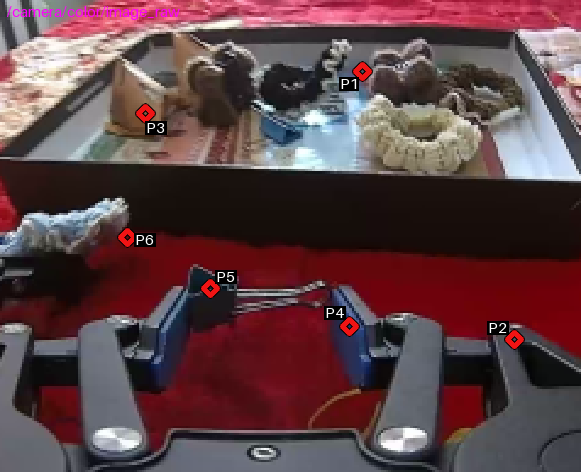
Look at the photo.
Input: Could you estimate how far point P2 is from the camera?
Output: Approx. 0.085 metres
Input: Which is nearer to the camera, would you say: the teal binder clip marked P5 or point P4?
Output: Point P4
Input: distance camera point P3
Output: Approx. 0.303 metres
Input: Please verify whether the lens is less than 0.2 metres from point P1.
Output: No
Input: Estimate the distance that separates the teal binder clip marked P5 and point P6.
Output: Approx. 0.116 metres
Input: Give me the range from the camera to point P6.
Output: Approx. 0.242 metres
